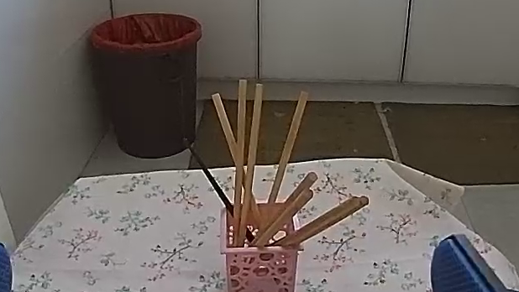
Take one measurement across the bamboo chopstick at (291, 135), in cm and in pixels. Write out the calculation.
True size ≈ 11.4 cm
Edges: (270, 203), (305, 92)
Apparent size = sqrt((305 - 270)^2 + (203 - 92)^2) = 116 px
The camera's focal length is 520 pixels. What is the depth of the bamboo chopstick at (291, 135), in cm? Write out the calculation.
Distance from the camera = focal length * true size / apparent size = 520 * 11.4 / 116 = 51.1 cm
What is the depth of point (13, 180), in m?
0.873
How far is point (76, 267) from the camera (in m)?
0.576
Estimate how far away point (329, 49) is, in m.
1.375
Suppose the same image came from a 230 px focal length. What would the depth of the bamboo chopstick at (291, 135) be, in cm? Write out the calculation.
Distance from the camera = focal length * true size / apparent size = 230 * 11.4 / 116 = 22.6 cm
